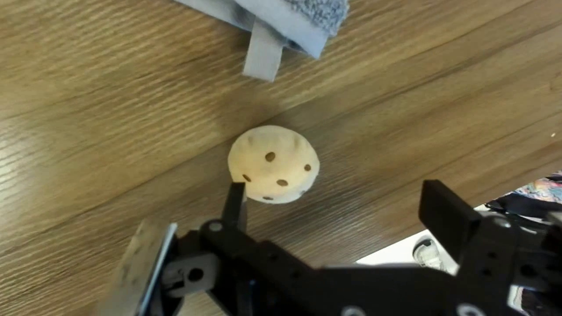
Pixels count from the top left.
Q: For this image, determine the depth of the point at (217, 273). Report lengths in cm.
A: ~11.3 centimeters
Q: I wonder if the point at (277, 140) is further away from the camera than the brown table at (394, 110). True or false?
A: false
Q: At what distance from the camera does the point at (252, 57) appear (cm)?
A: ~15.8 centimeters
Q: How far away from the viewer does the point at (292, 34) sit (cm)?
A: ~15.5 centimeters
Q: Need to know if the point at (67, 13) is further from the camera than the point at (443, 139). True or false?
A: false
